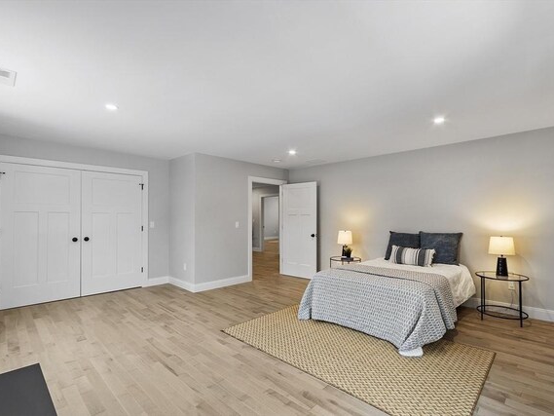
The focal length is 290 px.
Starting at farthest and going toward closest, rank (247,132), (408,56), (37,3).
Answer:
(247,132)
(408,56)
(37,3)

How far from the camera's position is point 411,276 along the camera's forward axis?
3267 millimetres

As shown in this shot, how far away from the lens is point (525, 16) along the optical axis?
1.53 metres

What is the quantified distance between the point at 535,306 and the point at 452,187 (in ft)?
5.97

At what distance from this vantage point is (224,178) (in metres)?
5.40

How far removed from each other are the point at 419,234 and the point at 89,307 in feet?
16.2

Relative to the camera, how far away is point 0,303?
4.05 metres

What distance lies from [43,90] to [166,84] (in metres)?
1.12

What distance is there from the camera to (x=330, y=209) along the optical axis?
5787 mm

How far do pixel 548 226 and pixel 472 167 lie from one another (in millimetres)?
1154

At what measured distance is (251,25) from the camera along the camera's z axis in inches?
67.0

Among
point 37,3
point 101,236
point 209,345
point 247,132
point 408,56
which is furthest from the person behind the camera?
point 101,236

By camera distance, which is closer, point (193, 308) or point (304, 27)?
point (304, 27)

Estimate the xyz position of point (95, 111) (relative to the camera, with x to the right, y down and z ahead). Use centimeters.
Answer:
(-188, -100, 311)

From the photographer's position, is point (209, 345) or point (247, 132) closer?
point (209, 345)

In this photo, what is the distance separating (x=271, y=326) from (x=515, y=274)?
10.5ft

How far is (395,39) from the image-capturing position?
5.79 ft

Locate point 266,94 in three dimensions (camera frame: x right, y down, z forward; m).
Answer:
(-0.09, -1.02, 2.61)

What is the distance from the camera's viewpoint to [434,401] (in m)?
1.95

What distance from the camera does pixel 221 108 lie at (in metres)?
2.97

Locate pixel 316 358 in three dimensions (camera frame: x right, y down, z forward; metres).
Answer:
(0.36, 1.35, 2.61)

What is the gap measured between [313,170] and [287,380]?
14.7ft

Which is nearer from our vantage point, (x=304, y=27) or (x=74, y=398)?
(x=304, y=27)
